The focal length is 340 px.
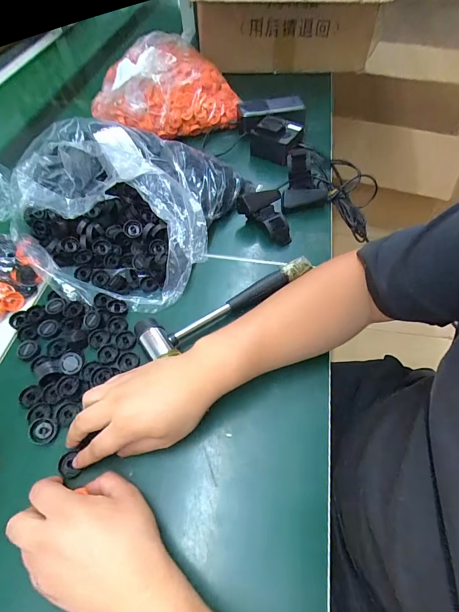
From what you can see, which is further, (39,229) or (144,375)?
(39,229)

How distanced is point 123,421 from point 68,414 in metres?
0.109

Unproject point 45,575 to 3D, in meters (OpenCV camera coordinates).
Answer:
(-0.139, 0.203, 0.255)

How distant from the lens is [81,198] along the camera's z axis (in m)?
0.474

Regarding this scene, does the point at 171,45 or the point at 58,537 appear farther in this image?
the point at 171,45

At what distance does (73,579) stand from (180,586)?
0.258 ft

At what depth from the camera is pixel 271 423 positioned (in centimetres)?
37.3

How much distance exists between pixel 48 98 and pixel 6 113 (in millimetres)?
191

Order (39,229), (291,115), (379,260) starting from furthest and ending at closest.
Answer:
1. (291,115)
2. (39,229)
3. (379,260)

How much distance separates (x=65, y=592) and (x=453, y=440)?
324mm

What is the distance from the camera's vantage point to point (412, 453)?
0.330 m

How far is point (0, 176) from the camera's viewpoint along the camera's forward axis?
43.0cm

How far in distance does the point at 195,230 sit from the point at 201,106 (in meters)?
0.350

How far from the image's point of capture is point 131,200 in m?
0.515

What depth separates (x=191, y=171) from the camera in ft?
1.689

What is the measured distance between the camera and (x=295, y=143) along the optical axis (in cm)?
60.2

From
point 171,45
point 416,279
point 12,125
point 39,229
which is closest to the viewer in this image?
point 416,279

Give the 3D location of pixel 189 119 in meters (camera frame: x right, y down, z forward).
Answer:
(-0.079, -0.363, 0.657)

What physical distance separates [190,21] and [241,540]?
4.053ft

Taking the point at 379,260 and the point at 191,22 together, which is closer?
the point at 379,260

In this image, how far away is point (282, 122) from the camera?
60.6 centimetres

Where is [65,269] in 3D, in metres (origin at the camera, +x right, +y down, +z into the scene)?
(-0.236, -0.053, 0.487)

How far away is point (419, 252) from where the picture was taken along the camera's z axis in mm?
317
